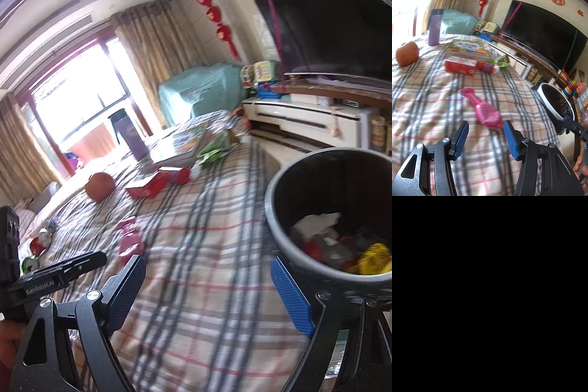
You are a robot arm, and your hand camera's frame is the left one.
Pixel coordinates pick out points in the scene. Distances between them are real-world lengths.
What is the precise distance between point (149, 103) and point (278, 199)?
8.246 ft

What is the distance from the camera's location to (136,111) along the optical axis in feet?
7.771

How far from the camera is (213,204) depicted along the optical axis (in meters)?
0.259

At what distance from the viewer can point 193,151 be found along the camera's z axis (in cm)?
39.8

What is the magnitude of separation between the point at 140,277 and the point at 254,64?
5.747 ft

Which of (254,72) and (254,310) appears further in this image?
(254,72)

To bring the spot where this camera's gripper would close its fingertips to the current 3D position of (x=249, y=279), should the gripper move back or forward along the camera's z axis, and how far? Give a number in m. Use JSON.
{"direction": "forward", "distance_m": 0.024}

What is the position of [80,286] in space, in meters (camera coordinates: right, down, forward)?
(-0.202, 0.150, 0.245)

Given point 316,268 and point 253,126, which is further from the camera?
point 253,126

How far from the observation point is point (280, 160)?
1.150m

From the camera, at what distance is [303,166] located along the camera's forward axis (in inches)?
8.71

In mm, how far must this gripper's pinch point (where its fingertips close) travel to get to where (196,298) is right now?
67

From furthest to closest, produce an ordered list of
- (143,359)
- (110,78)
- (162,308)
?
1. (110,78)
2. (162,308)
3. (143,359)

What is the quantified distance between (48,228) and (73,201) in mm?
177

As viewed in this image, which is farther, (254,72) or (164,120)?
(164,120)

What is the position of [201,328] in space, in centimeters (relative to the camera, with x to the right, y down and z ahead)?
(0.4, 11.7, 13.5)

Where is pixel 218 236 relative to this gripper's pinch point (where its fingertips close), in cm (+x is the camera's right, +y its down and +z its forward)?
(1.8, 0.4, 8.9)

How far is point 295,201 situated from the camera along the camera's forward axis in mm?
220

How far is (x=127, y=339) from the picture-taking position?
14.5 centimetres

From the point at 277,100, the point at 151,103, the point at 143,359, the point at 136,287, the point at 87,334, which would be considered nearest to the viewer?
the point at 87,334

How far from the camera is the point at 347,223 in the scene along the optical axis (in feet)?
0.750

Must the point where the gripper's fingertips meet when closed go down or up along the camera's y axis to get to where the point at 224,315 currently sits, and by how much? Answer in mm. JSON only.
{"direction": "down", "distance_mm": 59}

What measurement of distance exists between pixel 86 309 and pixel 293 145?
143.6 centimetres

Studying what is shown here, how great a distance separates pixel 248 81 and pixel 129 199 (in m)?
1.614

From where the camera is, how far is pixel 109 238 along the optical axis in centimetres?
30.7

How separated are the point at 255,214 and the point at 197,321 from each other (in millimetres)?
130

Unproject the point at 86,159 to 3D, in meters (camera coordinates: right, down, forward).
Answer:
(-2.280, -0.799, 3.327)
